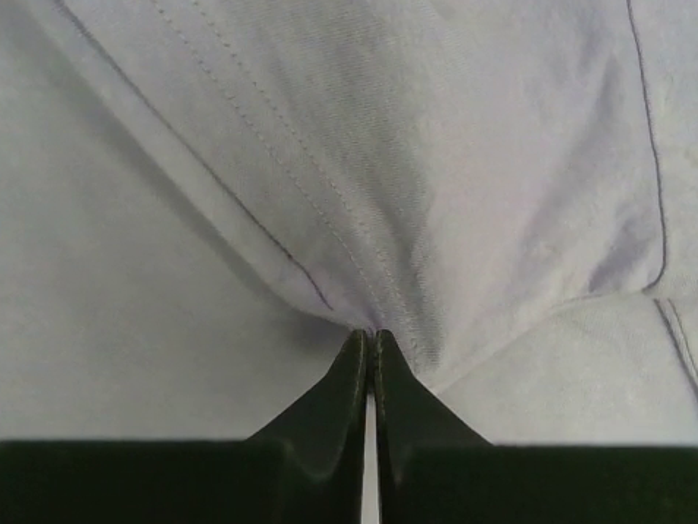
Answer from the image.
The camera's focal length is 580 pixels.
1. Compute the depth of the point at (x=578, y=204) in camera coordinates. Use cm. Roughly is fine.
Approx. 16 centimetres
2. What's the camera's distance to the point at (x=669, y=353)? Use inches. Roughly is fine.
Approx. 7 inches
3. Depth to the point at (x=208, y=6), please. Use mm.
Approx. 142 millimetres
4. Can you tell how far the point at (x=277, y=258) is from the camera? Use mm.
Approx. 159 millimetres
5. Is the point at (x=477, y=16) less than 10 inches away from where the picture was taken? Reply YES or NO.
YES
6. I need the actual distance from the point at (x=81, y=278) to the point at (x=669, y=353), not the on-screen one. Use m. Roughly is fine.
Approx. 0.19 metres
